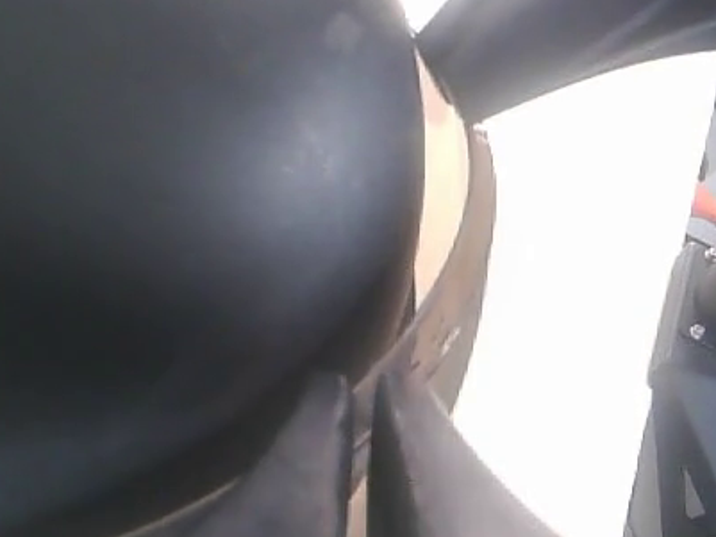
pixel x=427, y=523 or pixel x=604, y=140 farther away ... pixel x=604, y=140
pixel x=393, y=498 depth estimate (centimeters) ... 9
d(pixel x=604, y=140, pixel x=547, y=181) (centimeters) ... 8
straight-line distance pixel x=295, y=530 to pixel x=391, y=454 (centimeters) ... 2
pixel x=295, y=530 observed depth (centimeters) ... 8
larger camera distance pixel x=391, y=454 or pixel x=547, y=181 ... pixel x=547, y=181
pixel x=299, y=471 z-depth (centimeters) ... 9
